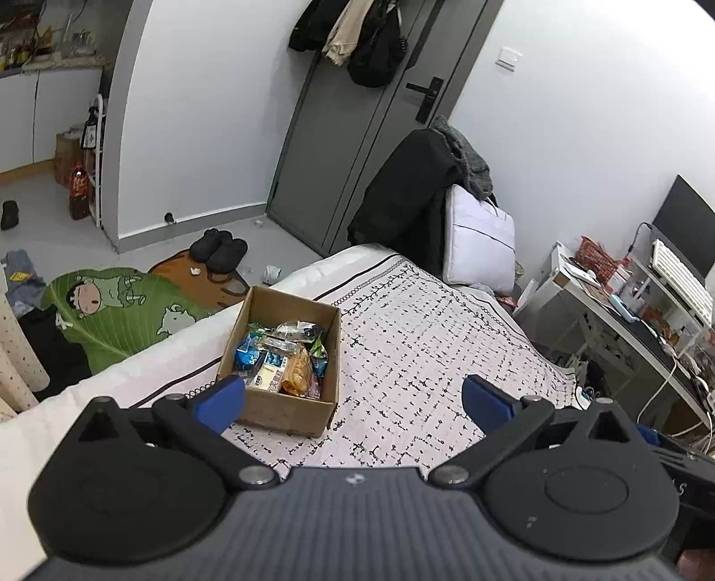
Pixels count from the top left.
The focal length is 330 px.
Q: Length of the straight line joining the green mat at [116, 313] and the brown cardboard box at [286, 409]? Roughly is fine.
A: 37 in
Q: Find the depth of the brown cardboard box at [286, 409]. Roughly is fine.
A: 15 in
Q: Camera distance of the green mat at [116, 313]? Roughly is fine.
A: 37 in
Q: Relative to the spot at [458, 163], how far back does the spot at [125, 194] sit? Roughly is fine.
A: 9 in
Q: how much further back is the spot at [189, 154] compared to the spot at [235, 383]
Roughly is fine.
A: 43 in
